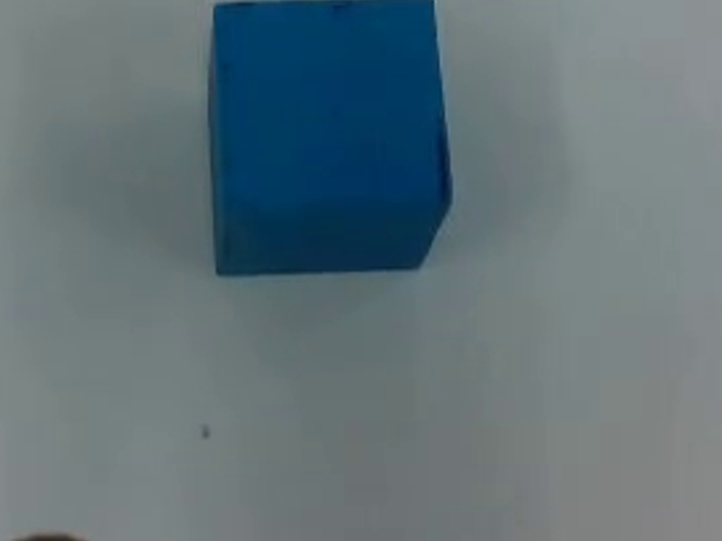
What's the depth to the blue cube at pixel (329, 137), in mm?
approximately 349 mm
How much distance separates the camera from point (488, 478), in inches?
approximately 15 in
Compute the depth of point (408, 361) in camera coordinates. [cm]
approximately 39 cm
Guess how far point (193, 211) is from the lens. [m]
approximately 0.40 m
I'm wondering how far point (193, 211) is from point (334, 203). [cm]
approximately 6 cm
